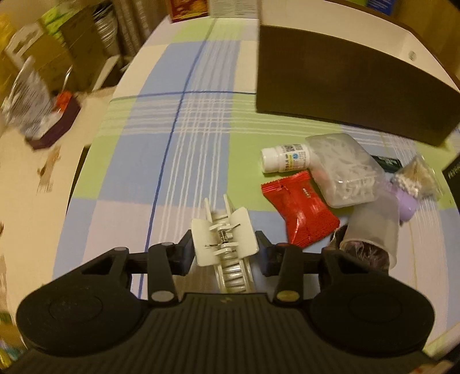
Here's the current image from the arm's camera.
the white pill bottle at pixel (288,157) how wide About 1.0 in
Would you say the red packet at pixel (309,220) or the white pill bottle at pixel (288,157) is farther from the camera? The white pill bottle
